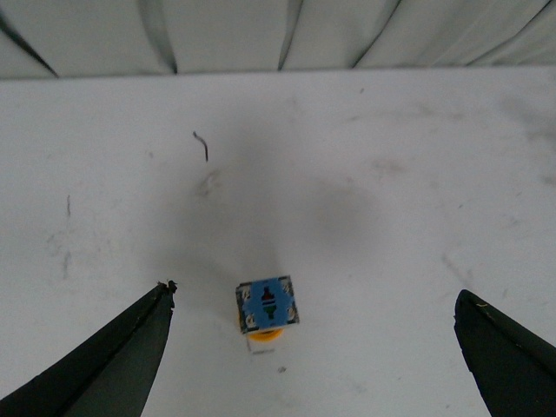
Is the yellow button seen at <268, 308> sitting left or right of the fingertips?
Left

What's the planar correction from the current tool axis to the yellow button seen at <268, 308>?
Left: 0.014 m and down: 0.084 m

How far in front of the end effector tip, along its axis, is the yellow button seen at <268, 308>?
About 0.074 m

